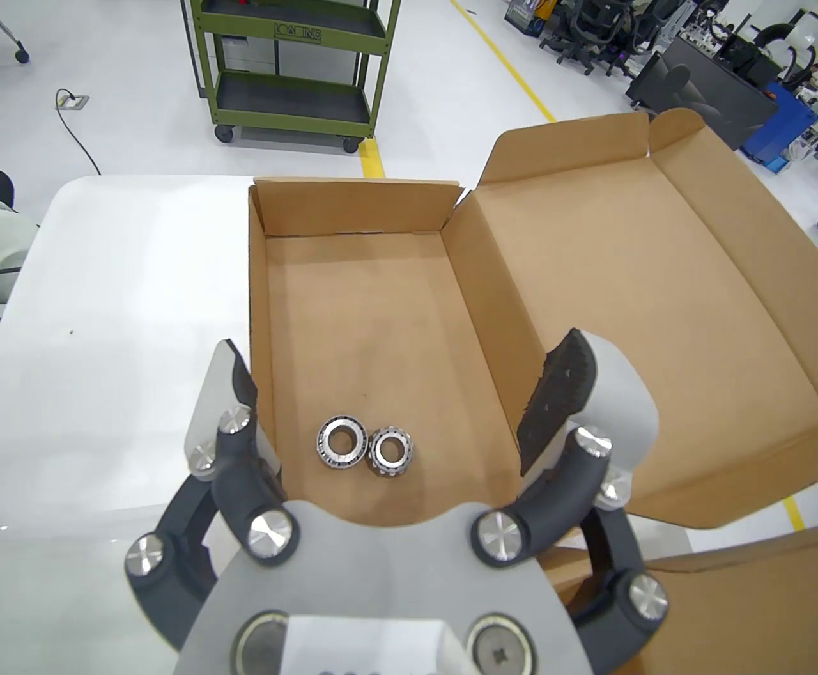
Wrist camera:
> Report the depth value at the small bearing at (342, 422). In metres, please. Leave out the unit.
0.233
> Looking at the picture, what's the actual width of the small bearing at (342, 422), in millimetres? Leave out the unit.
37
